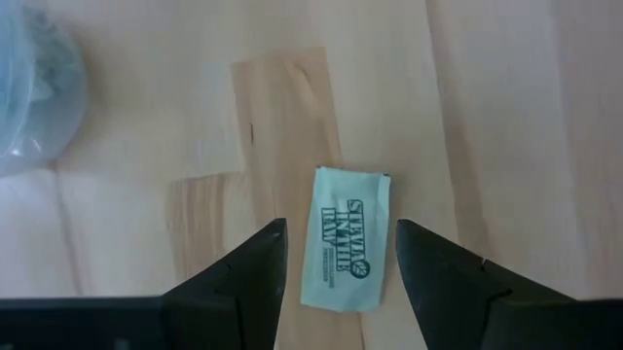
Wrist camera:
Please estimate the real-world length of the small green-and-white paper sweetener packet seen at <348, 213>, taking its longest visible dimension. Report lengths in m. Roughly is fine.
Around 0.06 m long.
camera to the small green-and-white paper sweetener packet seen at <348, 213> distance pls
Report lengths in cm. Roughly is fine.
14 cm from the camera.
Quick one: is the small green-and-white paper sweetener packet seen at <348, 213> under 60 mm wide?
yes
